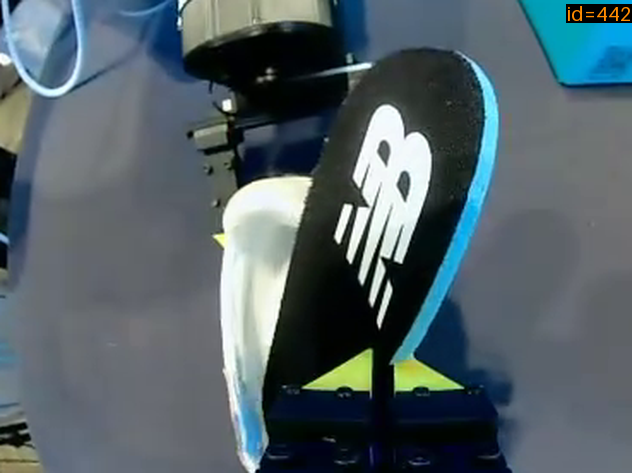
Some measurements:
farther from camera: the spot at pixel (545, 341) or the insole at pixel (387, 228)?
The spot at pixel (545, 341).
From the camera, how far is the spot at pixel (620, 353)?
Roughly 180 mm.
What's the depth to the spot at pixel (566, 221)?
Roughly 207 mm.
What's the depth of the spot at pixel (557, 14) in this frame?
Roughly 190 mm.
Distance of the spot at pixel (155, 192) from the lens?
Roughly 290 mm.
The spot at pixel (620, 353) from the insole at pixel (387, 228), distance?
Roughly 229 mm.
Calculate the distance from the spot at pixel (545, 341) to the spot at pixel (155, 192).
Roughly 324 mm.
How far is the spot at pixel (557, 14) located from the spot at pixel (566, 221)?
Roughly 163 mm.
